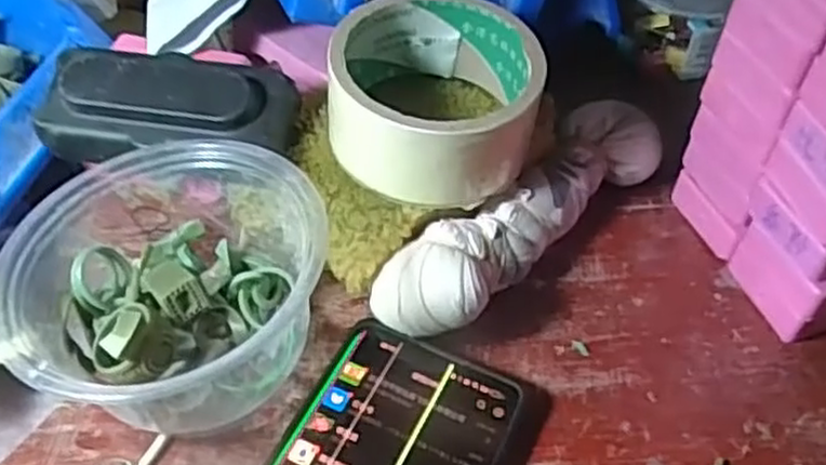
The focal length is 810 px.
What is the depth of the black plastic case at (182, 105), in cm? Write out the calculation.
Edge pixels: (37, 105), (300, 105)
Real span: about 11.3 cm
Span in the image = 300 - 37 = 263 px
Depth = focal length * real span / span in the image = 810 * 11.3 / 263 = 34.8 cm
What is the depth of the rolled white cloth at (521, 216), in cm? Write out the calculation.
Edge pixels: (387, 326), (645, 113)
Real span: about 14.6 cm
Span in the image = sqrt((645 - 387)^2 + (326 - 113)^2) = 335 px
Depth = focal length * real span / span in the image = 810 * 14.6 / 335 = 35.3 cm
